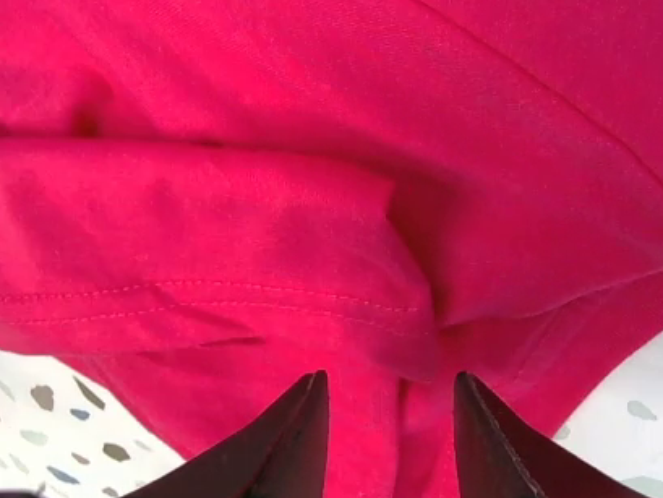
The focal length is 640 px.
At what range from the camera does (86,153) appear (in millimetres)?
159

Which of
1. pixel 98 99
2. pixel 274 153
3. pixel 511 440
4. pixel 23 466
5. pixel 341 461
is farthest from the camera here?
pixel 23 466

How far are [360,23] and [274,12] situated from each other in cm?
1.8

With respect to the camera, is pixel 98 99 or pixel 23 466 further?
pixel 23 466

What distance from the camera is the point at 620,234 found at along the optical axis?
11.9 cm

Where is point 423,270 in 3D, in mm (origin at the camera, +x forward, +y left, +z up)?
(144, -21, -5)

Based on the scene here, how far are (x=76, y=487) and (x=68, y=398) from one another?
81 millimetres

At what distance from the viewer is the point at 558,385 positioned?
0.520ft

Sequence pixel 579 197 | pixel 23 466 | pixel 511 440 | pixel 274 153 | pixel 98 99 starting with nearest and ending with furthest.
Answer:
pixel 511 440, pixel 579 197, pixel 274 153, pixel 98 99, pixel 23 466

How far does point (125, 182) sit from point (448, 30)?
0.083m

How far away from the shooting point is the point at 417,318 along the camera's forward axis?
14.7 centimetres

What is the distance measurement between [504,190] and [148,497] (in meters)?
0.088

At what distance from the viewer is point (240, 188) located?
0.144 m

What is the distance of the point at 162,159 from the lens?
0.150m

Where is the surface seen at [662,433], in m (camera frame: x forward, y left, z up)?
(0.158, -0.088, -0.049)

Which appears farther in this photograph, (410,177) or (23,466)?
(23,466)

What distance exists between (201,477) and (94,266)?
0.105 metres

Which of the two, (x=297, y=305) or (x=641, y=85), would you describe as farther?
(x=297, y=305)

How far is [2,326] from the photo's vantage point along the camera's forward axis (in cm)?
19.8

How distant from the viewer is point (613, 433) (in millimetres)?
165

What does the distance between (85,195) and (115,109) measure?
0.022m

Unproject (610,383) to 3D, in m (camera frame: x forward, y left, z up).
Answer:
(0.157, -0.072, -0.035)

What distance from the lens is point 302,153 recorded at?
144mm
